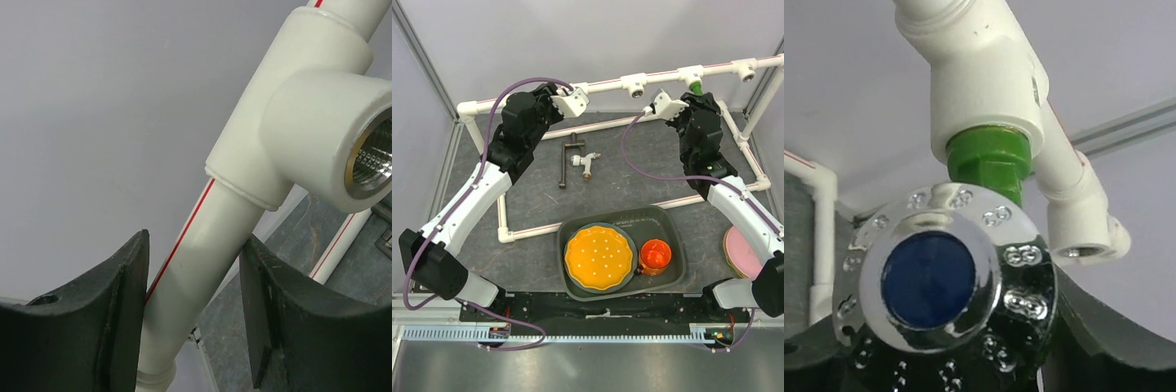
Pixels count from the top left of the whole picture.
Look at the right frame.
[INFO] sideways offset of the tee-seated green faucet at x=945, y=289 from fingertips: left 0.004 m
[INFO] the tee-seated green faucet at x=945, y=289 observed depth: 0.065 m
